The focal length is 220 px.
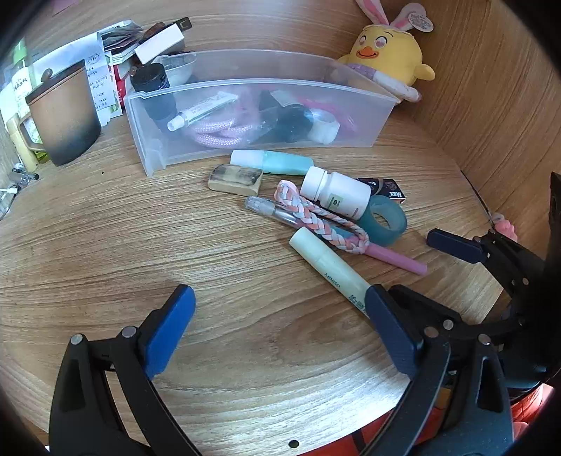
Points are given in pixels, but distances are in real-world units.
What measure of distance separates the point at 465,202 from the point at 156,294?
36.0cm

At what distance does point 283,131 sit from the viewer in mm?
183

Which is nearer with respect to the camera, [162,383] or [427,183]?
[162,383]

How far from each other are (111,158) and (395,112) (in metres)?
0.48

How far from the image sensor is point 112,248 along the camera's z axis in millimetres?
120

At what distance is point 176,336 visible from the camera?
0.267 ft

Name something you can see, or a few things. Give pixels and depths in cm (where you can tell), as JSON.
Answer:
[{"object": "white pill bottle", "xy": [338, 193], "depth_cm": 14.6}, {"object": "pale green tube", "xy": [333, 268], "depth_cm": 12.4}, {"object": "teal tape roll", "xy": [386, 219], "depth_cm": 16.6}, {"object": "yellow chick plush", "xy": [389, 56], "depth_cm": 23.5}, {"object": "teal tube", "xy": [277, 163], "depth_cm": 17.3}, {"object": "clear plastic bin", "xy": [365, 116]}]

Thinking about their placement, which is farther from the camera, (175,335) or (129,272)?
(129,272)

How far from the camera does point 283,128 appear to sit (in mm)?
180

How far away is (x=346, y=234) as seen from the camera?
0.14 meters

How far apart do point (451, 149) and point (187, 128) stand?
41.5 centimetres

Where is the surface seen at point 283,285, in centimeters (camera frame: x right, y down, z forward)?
(0.2, 3.5, 12.8)

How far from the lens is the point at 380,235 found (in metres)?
0.15

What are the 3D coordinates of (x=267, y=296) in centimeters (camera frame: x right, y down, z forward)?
(-0.7, 4.1, 12.2)

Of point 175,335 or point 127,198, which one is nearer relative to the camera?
point 175,335

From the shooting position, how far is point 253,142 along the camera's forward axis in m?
0.18

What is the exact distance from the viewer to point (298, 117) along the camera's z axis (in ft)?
0.57

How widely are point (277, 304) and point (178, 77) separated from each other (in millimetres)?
295
